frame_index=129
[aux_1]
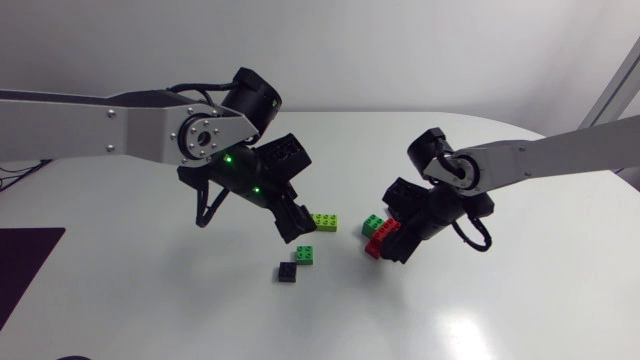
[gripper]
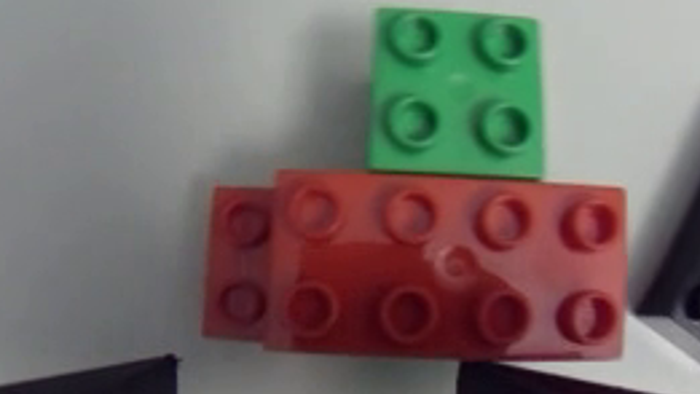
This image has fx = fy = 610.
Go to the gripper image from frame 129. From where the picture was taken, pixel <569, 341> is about 3.9 inches away.
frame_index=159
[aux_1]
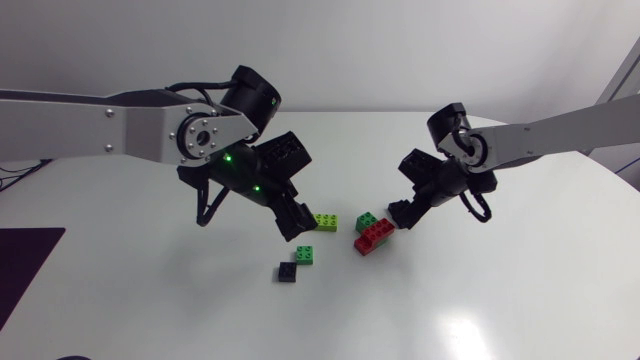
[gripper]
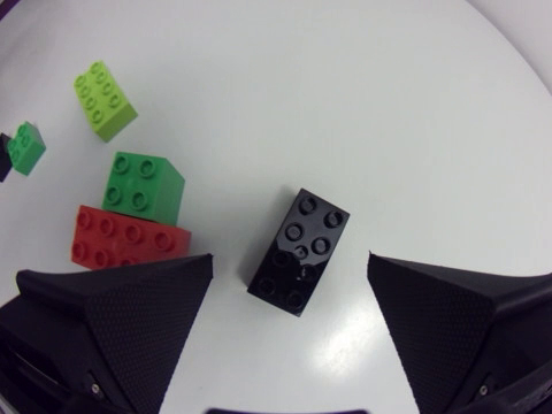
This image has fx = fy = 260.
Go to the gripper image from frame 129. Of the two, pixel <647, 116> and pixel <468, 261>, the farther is pixel <647, 116>.
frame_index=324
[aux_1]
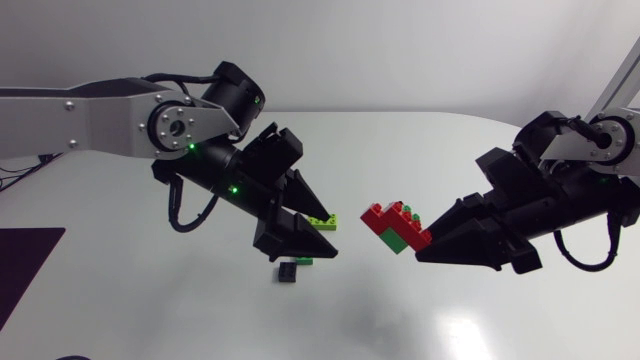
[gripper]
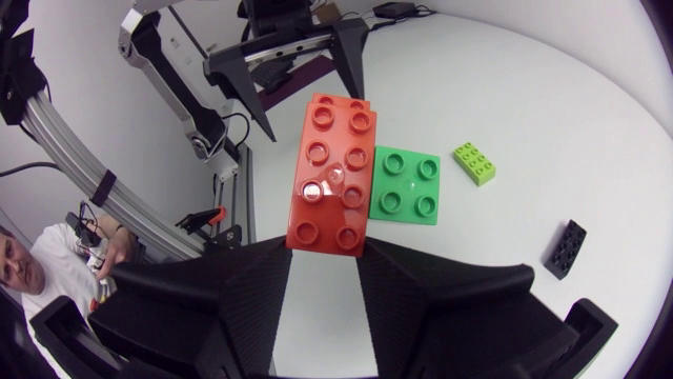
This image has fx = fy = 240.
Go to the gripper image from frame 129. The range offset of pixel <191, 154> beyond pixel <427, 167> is 1.6 inches.
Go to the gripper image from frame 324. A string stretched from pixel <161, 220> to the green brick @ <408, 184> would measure 10.9 inches.
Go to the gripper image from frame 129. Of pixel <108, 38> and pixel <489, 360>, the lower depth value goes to pixel <489, 360>.
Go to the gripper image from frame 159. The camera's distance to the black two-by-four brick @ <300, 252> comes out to 5.3 inches.
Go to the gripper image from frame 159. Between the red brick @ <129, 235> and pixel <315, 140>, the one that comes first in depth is the red brick @ <129, 235>.
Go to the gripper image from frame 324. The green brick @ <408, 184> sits 3.8 inches from the camera.
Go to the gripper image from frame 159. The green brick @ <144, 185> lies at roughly 4.5 inches from the camera.
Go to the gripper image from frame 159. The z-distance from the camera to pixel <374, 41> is 7.5 inches.
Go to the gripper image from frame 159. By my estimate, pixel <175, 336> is 3.2 inches from the camera.
